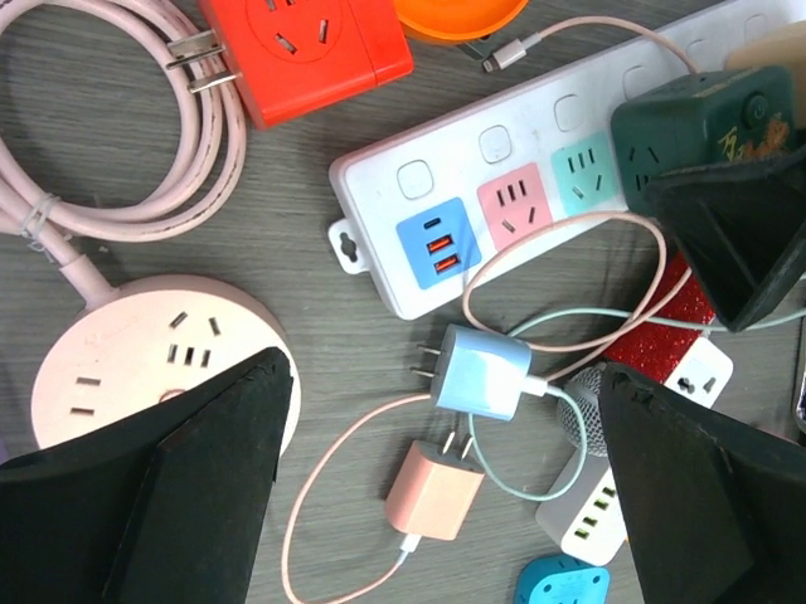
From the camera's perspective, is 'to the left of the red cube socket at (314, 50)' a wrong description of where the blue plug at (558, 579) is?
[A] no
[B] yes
[B]

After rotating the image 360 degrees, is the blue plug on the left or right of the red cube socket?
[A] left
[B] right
[B]

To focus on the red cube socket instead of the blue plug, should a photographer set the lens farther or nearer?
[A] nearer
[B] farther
[A]

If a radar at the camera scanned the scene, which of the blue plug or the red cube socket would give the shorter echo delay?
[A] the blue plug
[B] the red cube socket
[B]

